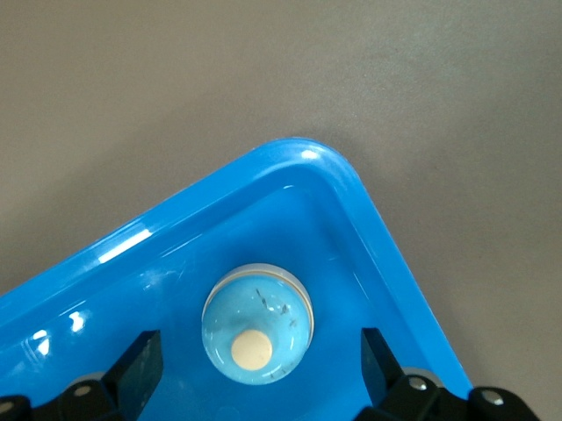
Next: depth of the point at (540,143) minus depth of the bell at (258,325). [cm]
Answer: Depth difference is 3.0 cm.
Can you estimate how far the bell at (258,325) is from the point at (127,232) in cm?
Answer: Close to 8.1 cm.
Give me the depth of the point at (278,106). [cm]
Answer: 19.8 cm, roughly.
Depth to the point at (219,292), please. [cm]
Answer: About 18.1 cm.
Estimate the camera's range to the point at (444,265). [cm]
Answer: About 20.5 cm.
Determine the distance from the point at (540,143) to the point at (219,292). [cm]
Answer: Best guess: 20.4 cm.
